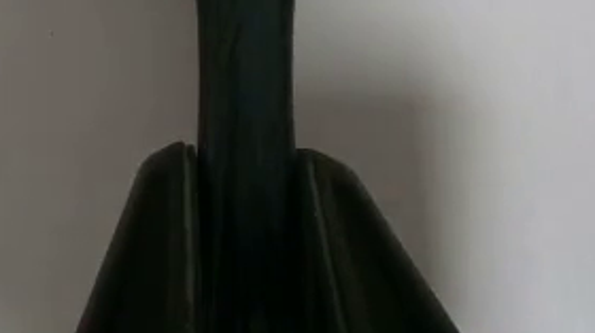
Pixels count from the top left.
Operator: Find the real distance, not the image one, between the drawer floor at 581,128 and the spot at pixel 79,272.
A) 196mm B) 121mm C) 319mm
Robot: B
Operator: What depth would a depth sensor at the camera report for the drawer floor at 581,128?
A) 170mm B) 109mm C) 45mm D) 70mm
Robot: A
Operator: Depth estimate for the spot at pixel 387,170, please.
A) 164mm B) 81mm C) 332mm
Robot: A
